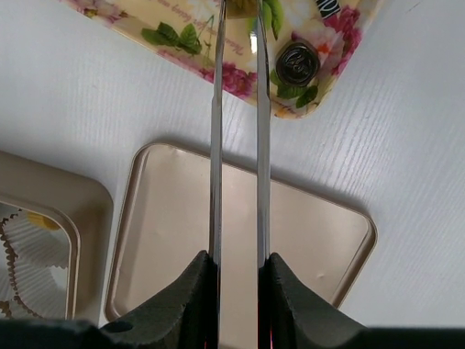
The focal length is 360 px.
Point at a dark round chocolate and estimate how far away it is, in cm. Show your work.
Location: (298, 62)
Endpoints: (282, 49), (311, 79)
Size in the image = √((311 − 282)² + (79 − 49)²) = 42 px
True size ≈ 2.4 cm
Distance from the camera = focal length × true size ÷ size in the image = 360 × 2.4 ÷ 42 = 20.6 cm
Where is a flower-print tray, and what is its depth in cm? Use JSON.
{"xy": [176, 26], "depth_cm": 21.9}
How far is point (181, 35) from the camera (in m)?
0.221
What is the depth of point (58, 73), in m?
0.240
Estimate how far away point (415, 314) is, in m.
0.302
